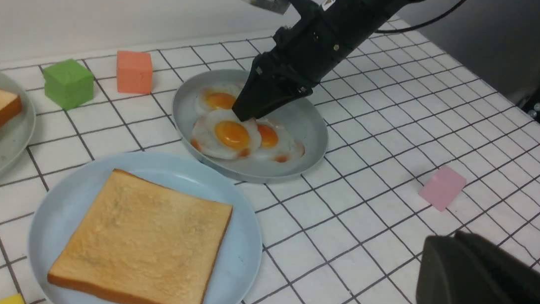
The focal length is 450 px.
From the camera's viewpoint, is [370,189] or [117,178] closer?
[117,178]

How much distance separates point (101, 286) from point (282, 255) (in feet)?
0.57

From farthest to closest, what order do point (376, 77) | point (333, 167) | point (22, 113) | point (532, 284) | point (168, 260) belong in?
1. point (376, 77)
2. point (333, 167)
3. point (22, 113)
4. point (168, 260)
5. point (532, 284)

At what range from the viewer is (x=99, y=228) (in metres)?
0.39

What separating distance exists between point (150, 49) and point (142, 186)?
0.933 ft

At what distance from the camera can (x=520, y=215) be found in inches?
24.33

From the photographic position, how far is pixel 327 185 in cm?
55.2

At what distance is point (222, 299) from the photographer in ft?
1.27

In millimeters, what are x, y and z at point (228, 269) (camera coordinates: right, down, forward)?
(-38, 108, 414)

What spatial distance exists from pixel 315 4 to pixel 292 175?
0.19m

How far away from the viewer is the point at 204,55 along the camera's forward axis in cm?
68.2

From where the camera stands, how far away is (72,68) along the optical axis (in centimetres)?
50.8

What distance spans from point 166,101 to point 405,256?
345 millimetres

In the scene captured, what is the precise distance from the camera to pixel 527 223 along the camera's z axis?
608 mm

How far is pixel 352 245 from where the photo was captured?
489 millimetres

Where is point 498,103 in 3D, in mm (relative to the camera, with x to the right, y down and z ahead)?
(453, -96, 888)

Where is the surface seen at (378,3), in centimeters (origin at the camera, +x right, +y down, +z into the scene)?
(10.1, -13.8, 41.8)

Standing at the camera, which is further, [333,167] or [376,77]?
[376,77]

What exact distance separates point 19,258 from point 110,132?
0.18 m

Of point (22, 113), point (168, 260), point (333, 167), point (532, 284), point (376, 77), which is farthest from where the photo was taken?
point (376, 77)

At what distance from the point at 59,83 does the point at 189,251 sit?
24.2 cm

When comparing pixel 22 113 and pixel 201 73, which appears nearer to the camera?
pixel 22 113

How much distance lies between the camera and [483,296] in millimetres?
83
